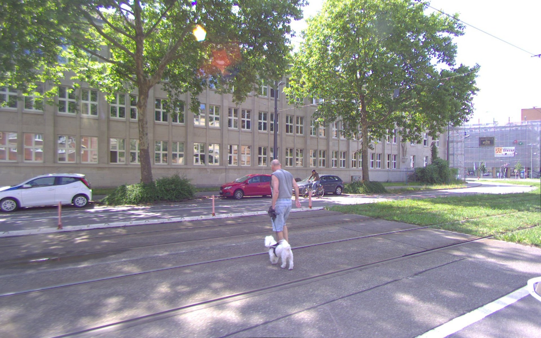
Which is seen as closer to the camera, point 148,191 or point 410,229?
point 410,229

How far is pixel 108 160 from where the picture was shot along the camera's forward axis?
22.1 meters

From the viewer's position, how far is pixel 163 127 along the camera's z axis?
24.0m

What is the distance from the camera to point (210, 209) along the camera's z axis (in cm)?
1070

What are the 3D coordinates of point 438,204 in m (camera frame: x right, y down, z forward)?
(6.85, 1.33, 11.49)

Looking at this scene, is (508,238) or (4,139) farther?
(4,139)

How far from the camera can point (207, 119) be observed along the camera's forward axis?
85.3 ft

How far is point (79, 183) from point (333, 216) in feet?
36.5

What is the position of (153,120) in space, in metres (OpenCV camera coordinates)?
(-10.10, -4.14, 23.52)

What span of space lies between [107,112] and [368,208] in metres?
21.0

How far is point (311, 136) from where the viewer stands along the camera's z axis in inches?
1263

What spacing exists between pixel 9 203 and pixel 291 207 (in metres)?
12.4

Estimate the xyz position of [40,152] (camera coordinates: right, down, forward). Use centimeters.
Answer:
(-2045, -155, 2440)

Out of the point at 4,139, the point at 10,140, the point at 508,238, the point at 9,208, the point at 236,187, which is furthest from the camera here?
the point at 10,140

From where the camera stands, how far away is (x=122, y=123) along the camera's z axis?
73.6 feet

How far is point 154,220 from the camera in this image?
8.17 meters

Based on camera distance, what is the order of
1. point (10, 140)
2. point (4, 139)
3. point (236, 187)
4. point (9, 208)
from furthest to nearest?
point (10, 140) > point (4, 139) > point (236, 187) > point (9, 208)

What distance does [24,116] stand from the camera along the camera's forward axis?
19.4m

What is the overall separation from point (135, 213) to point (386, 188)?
19.3m

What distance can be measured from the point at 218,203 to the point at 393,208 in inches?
291

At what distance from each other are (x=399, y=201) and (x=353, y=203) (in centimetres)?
242

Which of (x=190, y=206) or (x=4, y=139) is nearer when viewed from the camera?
(x=190, y=206)

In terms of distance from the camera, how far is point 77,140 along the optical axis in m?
20.9
